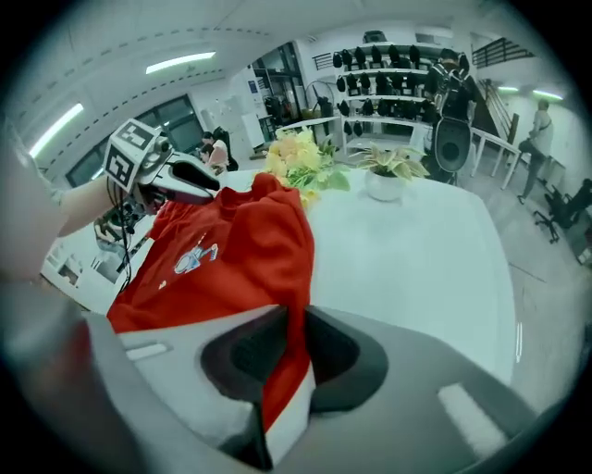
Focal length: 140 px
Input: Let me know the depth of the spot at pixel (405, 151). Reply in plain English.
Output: About 0.14 metres from the camera.
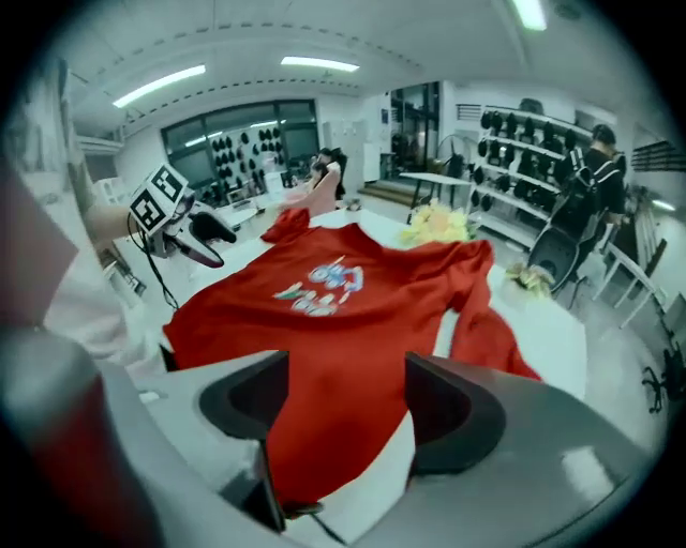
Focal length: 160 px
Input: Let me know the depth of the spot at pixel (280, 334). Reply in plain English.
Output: About 0.21 metres from the camera.
